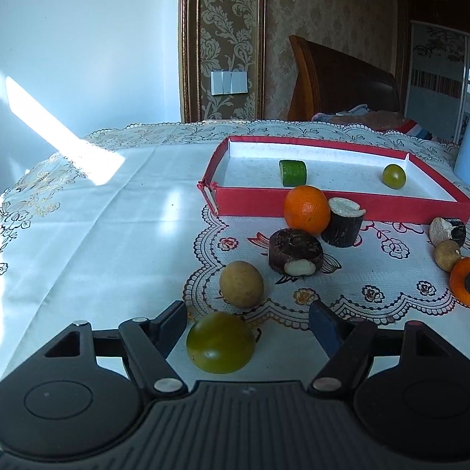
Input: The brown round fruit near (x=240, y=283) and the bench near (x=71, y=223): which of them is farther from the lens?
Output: The bench, by depth.
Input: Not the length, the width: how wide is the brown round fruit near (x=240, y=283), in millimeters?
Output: About 28 millimeters, judging by the image.
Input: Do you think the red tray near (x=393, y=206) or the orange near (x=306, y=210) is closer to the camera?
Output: Closer: the orange
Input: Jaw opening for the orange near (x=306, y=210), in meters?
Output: Looks like 0.039 meters.
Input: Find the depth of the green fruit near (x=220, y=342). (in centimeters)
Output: About 11.8 centimeters.
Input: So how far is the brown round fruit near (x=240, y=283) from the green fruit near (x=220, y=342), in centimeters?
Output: Straight line: 5.0 centimeters.
